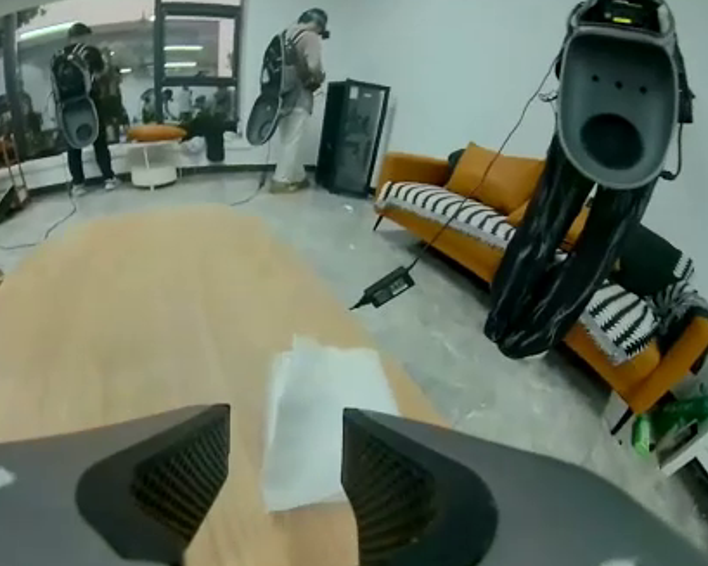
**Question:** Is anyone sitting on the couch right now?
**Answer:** No, nobody is sitting on it.

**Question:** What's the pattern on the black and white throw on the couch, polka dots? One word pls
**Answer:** Stripes

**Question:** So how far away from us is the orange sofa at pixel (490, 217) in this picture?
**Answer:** 3.8 ft

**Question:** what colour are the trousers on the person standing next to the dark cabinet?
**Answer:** White or off-white

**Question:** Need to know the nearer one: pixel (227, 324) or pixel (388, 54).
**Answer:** Pixel (227, 324)

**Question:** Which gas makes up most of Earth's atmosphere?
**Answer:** Nitrogen

